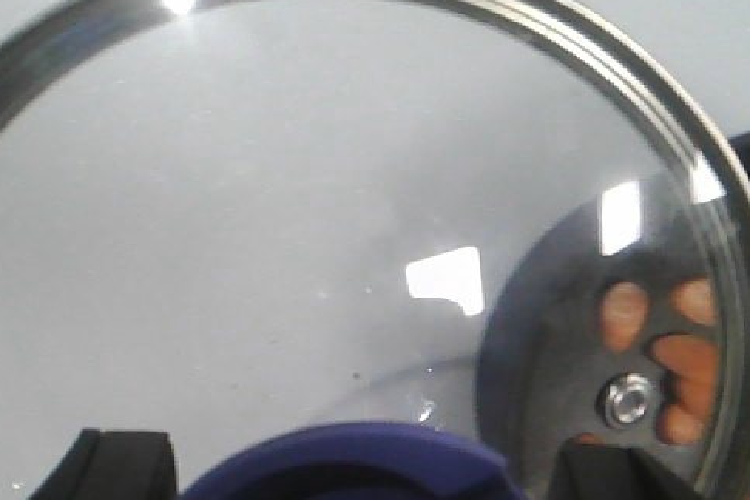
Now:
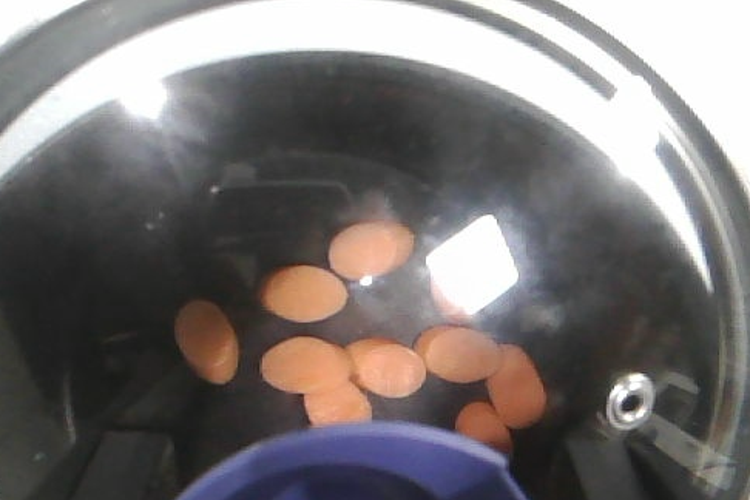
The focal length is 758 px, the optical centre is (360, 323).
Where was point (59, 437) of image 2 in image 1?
[537, 367]
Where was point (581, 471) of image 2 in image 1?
on the gripper
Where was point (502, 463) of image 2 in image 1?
on the gripper
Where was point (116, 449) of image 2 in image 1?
on the gripper
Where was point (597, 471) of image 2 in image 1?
on the gripper
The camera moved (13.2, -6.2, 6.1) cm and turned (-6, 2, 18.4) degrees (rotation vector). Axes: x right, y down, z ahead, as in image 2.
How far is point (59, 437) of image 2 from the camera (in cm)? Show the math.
In image 1: (537, 367)
Lens distortion: small
Without the rotation = (537, 367) rotated by (6, -2, -18.4) degrees = (502, 235)
Parallax in x = 502 - 59 = 443 px
Pixels from centre = 502 - 360 = 142 px
Depth = (focal length * move right - pixels from centre * move ahead) / parallax = (758 * 13.2 - 142 * 6.1) / 443 = (10005.6 - 866.2) / 443 = 9139.4 / 443 = 20.6 cm
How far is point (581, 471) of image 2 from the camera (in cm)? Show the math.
In image 1: it moves with the camera, so can't triangulate
Depth: about 10.1 cm
